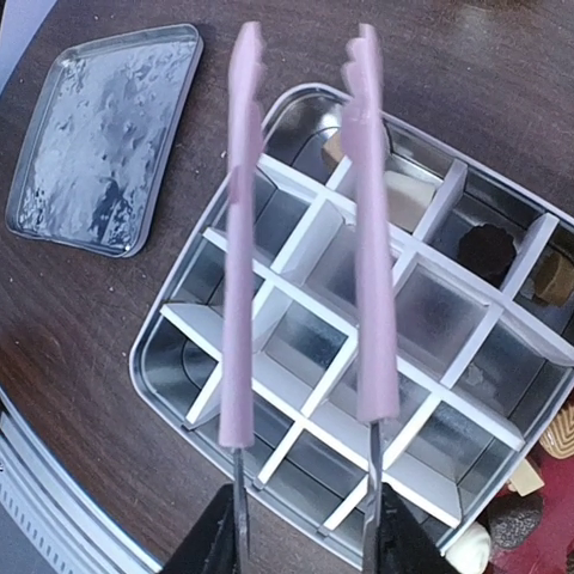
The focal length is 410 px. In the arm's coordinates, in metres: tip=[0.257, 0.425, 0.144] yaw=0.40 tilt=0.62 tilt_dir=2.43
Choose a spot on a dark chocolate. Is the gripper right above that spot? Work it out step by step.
Dark chocolate: at (516, 514)
Spot straight below the gripper: (377, 411)
Offset right in the image ≈ 0.078 m
Offset up in the image ≈ -0.058 m
Image right, in the arm's axes = (cos(yaw), sin(yaw)) = (cos(0.40), sin(0.40)) = (0.921, 0.389)
Image up, in the arm's axes = (-sin(yaw), cos(yaw)) = (-0.389, 0.921)
Move = offset right × image right + offset up × image up = 0.078 × (0.921, 0.389) + (-0.058) × (-0.389, 0.921) = (0.094, -0.023) m
Goal = tip + move = (0.257, 0.425) + (0.094, -0.023) = (0.351, 0.402) m
Distance to move = √(0.094² + (-0.023)²) = 0.097 m
Lined up (within 0.02 m)? 0.097 ≥ 0.02, so no
